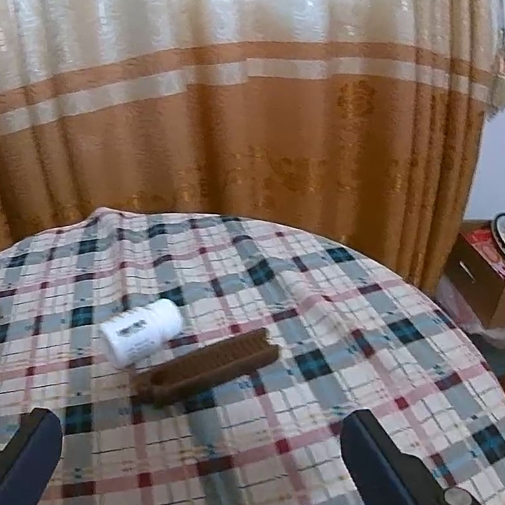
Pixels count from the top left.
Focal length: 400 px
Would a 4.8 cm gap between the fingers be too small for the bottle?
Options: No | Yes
No

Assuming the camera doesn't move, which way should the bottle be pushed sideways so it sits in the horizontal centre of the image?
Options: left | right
right

